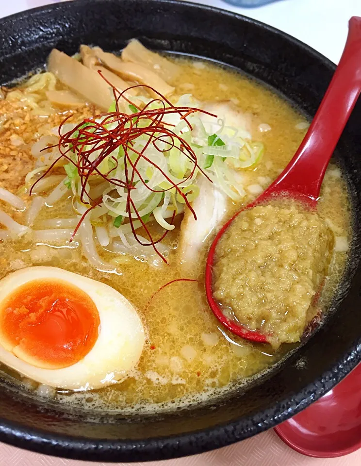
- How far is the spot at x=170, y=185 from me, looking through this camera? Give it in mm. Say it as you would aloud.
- Two hundred thirteen millimetres.
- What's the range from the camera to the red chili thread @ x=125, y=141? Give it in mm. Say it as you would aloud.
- Two hundred twelve millimetres.
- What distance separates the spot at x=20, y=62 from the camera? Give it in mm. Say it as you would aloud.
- Two hundred sixty-five millimetres.
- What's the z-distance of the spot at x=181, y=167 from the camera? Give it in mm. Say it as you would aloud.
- Two hundred fourteen millimetres.
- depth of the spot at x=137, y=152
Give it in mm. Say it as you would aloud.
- Two hundred ten millimetres.
